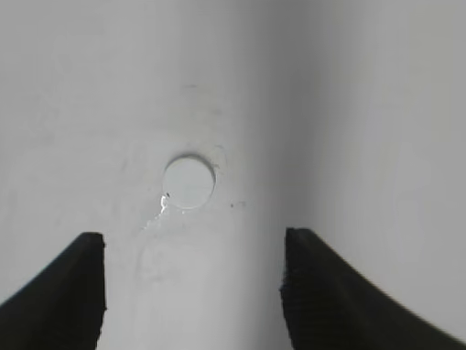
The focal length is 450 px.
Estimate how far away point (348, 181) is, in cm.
32.7
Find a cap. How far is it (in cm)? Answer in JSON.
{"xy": [189, 181], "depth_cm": 32.8}
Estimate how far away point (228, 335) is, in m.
0.348
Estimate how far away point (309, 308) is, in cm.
9.9
